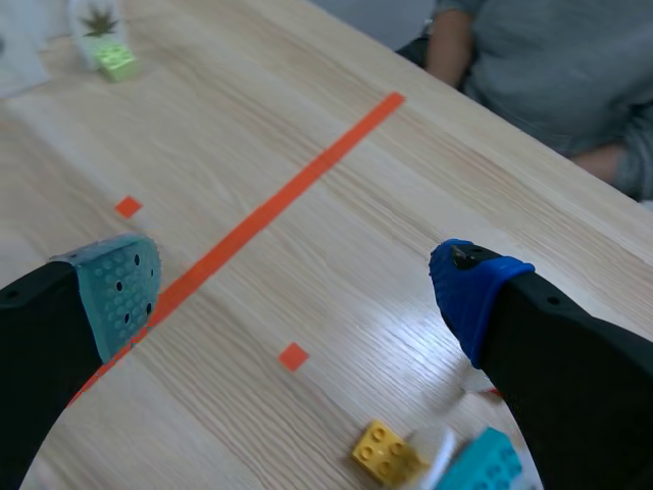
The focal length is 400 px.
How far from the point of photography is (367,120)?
481 mm

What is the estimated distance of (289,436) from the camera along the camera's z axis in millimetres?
314

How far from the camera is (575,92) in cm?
59.3

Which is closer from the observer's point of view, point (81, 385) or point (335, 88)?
point (81, 385)

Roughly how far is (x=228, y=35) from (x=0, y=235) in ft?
1.167

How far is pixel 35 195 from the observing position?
0.386 metres

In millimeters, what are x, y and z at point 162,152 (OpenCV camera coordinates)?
(-182, -97, 427)

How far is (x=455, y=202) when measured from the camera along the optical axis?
0.440 metres

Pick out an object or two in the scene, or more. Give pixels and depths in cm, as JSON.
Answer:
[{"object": "green leaf", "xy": [99, 19], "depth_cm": 43.3}, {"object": "teal toy brick", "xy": [480, 466], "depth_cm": 28.6}, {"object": "lime-green toy brick", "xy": [116, 64], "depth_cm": 45.1}]

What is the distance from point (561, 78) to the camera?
593 mm

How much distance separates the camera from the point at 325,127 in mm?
469

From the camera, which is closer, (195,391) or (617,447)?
(617,447)

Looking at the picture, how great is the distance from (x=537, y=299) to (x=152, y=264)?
4.01 inches

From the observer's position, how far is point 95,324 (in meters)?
0.095

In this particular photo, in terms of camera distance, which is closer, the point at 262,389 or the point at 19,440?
the point at 19,440

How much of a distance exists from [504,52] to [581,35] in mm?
109

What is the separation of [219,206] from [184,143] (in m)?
0.093

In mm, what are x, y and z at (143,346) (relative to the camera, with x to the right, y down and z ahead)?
(-159, 87, 333)
